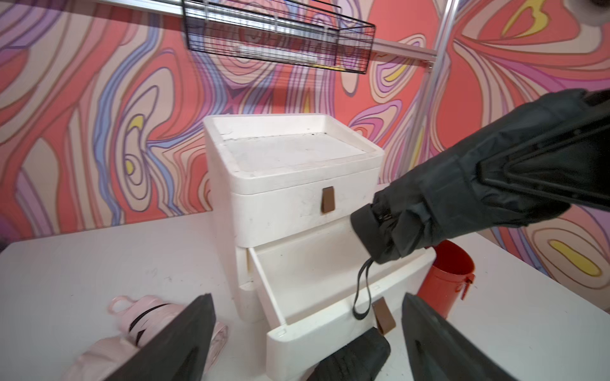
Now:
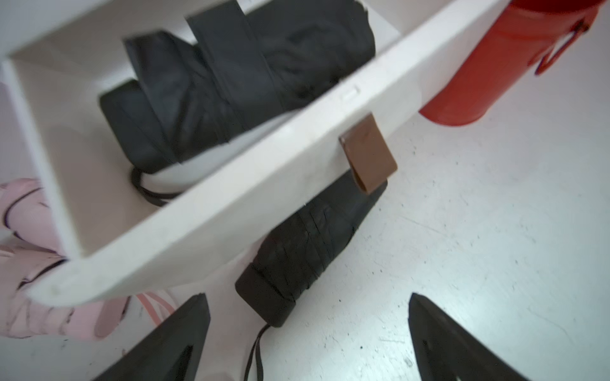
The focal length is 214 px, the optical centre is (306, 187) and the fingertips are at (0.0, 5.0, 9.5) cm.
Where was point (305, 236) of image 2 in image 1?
[340, 376]
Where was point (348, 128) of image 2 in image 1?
[375, 300]
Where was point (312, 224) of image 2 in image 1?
[344, 367]
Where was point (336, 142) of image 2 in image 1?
[369, 306]
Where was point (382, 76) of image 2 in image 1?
[387, 283]
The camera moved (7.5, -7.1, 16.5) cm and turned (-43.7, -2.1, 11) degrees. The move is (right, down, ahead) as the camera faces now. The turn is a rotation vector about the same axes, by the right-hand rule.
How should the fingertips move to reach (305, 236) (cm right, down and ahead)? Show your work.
In image 1: (340, 376)
Lens distortion: small, but non-square pixels can throw off triangulation
Depth ≈ 18.3 cm
Right of the camera ≈ -0.1 cm
Down from the camera ≈ 4.0 cm
Offset = (right, down, depth) − fingertips = (-0.1, 4.0, 18.3) − (0.0, 5.0, 9.5) = (-0.1, -1.0, 8.8) cm
Between the fingers? no
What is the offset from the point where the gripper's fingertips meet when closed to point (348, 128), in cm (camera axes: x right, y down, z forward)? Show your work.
In image 1: (375, 300)
Lens distortion: small
Without the rotation = (375, 300) rotated by (43.7, 2.1, -11) degrees = (383, 112)
Shift in x = 383 − 348 = 35 px
Pixels from centre = 383 − 306 = 77 px
Depth = (focal length × move right − pixels from centre × move ahead) / shift = (214 × 7.5 − 77 × 16.5) / 35 = (1605 − 1270.5) / 35 = 334.5 / 35 = 9.6 cm
Right of the camera ≈ 1.9 cm
Down from the camera ≈ -2.4 cm
Offset = (right, down, depth) − fingertips = (1.9, -2.4, 9.6) − (0.0, 5.0, 9.5) = (1.9, -7.4, 0.1) cm
Between the fingers? no
